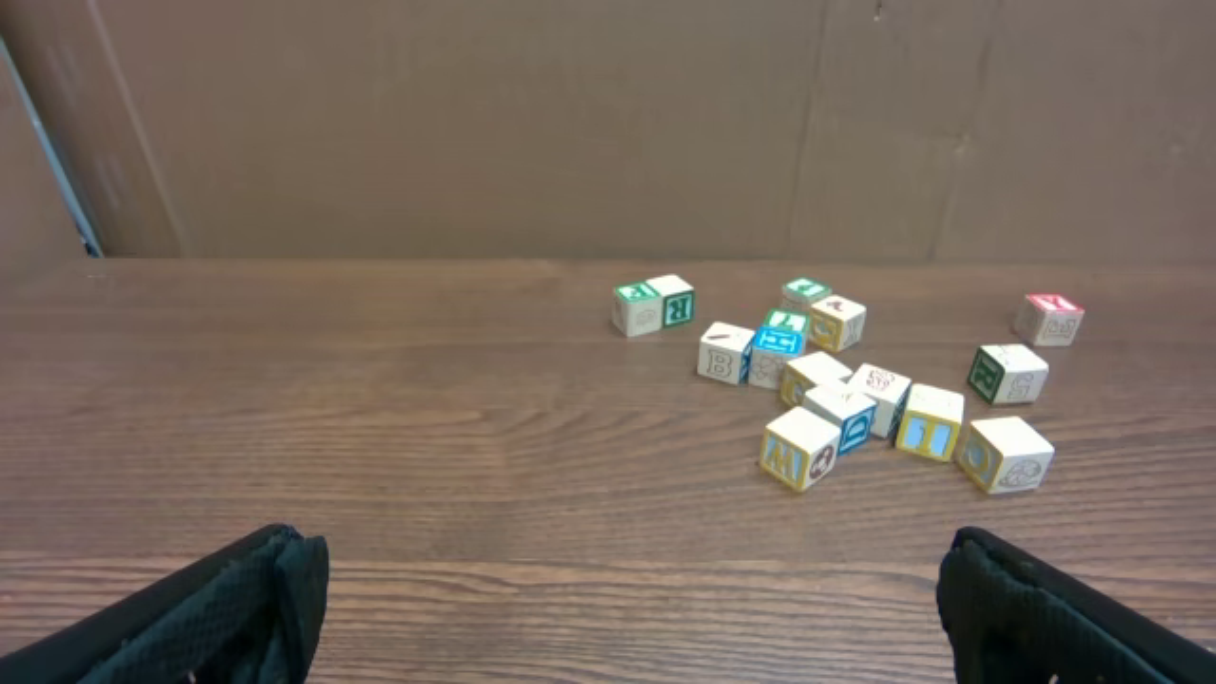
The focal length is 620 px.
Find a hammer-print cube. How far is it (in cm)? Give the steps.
Pixel: (1049, 314)
Endpoints: (1049, 295), (1049, 344)
Size in pixels = 344 - 295 = 49 px
True size ~ 3.8 cm
Distance from the camera = focal length * true size / size in pixels = 620 * 3.8 / 49 = 48.1 cm
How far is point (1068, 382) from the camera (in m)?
0.425
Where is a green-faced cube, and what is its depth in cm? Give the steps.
Pixel: (1007, 377)
Endpoints: (1007, 344), (1007, 403)
Size in pixels = 403 - 344 = 59 px
True size ~ 3.9 cm
Distance from the camera = focal length * true size / size in pixels = 620 * 3.9 / 59 = 41.0 cm
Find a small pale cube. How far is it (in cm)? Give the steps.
Pixel: (1007, 455)
Endpoints: (993, 492), (1019, 419)
Size in pixels = sqrt((1019 - 993)**2 + (492 - 419)**2) = 77 px
True size ~ 4.3 cm
Distance from the camera = focal length * true size / size in pixels = 620 * 4.3 / 77 = 34.6 cm
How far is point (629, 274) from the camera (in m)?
0.590
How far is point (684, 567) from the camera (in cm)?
29.6
